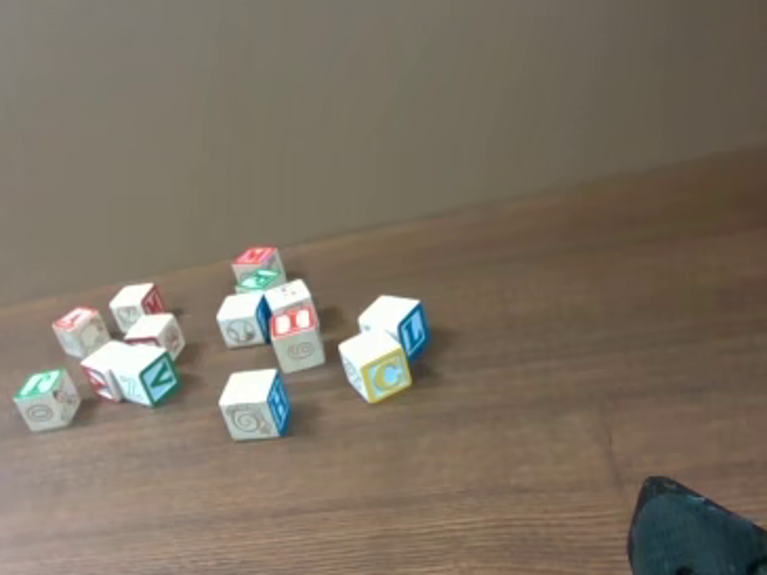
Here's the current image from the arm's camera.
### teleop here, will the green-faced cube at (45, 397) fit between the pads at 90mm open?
Yes.

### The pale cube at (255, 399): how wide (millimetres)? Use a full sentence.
The physical width of the pale cube at (255, 399) comes out to 39mm.

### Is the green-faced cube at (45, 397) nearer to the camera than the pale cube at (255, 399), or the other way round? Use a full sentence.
The nearer to the camera, of the pale cube at (255, 399) and the green-faced cube at (45, 397), is the pale cube.

